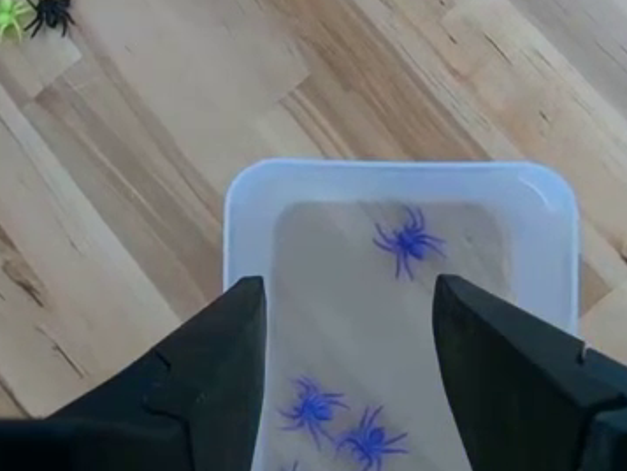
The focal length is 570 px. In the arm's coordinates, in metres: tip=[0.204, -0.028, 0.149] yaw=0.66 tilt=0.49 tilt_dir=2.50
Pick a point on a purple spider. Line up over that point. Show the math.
Purple spider: at (408, 243)
Where the gripper would land: (376, 280)
Offset right in the picture ≈ 0.016 m
Offset up in the picture ≈ 0.017 m
Picture right, in the arm's axes = (cos(yaw), sin(yaw)) = (cos(0.66), sin(0.66)) = (0.790, 0.613)
Picture up, in the arm's axes = (-sin(yaw), cos(yaw)) = (-0.613, 0.790)
Move = offset right × picture right + offset up × picture up = 0.016 × (0.790, 0.613) + 0.017 × (-0.613, 0.790) = (0.002, 0.023) m
Goal = tip + move = (0.204, -0.028) + (0.002, 0.023) = (0.206, -0.005) m
Length of the move = √(0.002² + 0.023²) = 0.023 m
Already lined up (within 0.02 m)? 0.023 ≥ 0.02, so no
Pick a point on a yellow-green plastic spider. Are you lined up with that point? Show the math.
Yellow-green plastic spider: at (2, 11)
Where the gripper would land: (376, 280)
Offset right in the picture ≈ -0.197 m
Offset up in the picture ≈ 0.141 m
Picture right, in the arm's axes = (cos(yaw), sin(yaw)) = (cos(0.66), sin(0.66)) = (0.790, 0.613)
Picture up, in the arm's axes = (-sin(yaw), cos(yaw)) = (-0.613, 0.790)
Move = offset right × picture right + offset up × picture up = -0.197 × (0.790, 0.613) + 0.141 × (-0.613, 0.790) = (-0.242, -0.009) m
Goal = tip + move = (0.204, -0.028) + (-0.242, -0.009) = (-0.038, -0.037) m
Length of the move = √((-0.242)² + (-0.009)²) = 0.242 m
Lined up (within 0.02 m)? 0.242 ≥ 0.02, so no
